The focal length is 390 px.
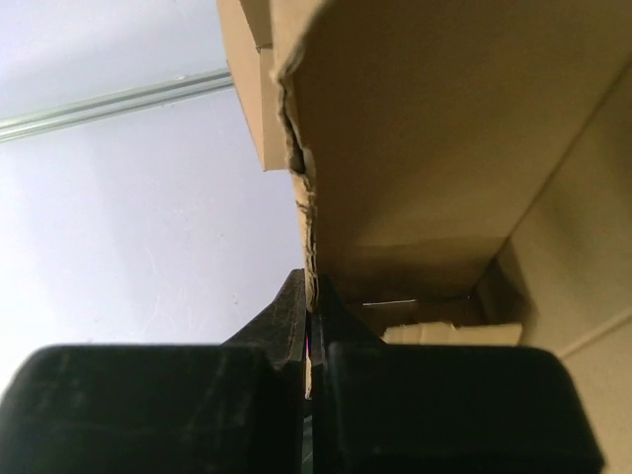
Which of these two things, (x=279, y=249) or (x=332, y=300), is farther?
(x=279, y=249)

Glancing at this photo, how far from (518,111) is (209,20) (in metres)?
0.642

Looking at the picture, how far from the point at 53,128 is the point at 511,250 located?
2.693 ft

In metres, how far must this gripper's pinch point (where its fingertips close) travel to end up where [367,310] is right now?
0.058

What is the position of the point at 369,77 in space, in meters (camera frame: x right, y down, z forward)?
(0.013, -0.040, 0.097)

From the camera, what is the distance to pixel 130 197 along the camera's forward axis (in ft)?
2.369

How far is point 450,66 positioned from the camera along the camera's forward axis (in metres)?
0.099

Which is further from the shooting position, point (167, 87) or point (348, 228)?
point (167, 87)

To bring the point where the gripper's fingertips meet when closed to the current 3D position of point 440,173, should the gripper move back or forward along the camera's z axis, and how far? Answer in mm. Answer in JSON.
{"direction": "back", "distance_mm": 20}

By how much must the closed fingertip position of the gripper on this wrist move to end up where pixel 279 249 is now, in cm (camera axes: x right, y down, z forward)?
(-6.9, 0.7, 59.5)

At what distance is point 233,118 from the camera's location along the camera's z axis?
76.7cm

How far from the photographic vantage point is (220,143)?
29.81 inches

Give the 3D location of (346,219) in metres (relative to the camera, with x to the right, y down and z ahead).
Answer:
(0.010, -0.006, 0.141)

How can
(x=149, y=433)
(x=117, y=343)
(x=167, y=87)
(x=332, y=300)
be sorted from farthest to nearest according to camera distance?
(x=167, y=87) > (x=117, y=343) > (x=332, y=300) > (x=149, y=433)

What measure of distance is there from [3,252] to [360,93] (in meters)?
0.820

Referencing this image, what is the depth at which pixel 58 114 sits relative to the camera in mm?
711

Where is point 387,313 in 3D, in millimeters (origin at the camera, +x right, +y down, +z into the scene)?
(36, 39, 198)

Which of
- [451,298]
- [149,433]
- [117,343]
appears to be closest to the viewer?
[149,433]

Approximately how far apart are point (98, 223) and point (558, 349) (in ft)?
2.463

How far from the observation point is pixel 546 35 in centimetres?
9.6

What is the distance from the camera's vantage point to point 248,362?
0.036 metres

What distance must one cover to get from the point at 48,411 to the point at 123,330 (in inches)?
29.78

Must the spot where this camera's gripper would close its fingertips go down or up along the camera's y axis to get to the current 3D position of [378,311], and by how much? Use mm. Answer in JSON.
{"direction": "down", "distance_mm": 20}

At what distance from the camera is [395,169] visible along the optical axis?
4.94 inches

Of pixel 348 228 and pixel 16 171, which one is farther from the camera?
pixel 16 171

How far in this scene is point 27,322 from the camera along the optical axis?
675 mm

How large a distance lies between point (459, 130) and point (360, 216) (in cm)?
4.5
